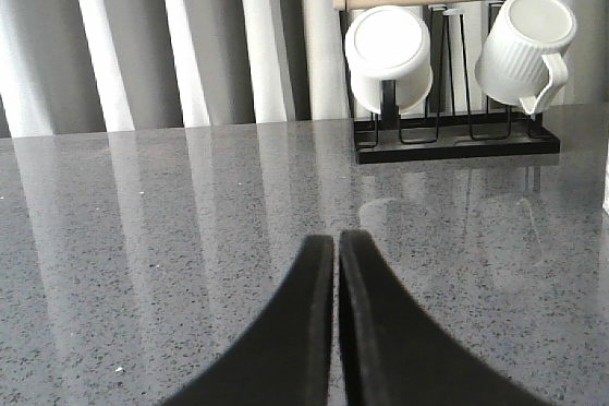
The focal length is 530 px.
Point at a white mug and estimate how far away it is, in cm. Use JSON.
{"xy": [521, 69], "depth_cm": 54.7}
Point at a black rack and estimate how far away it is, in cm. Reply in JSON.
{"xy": [499, 129], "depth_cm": 66.7}
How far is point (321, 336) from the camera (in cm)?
7.7
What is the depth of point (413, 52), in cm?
52.6
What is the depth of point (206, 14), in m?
0.757
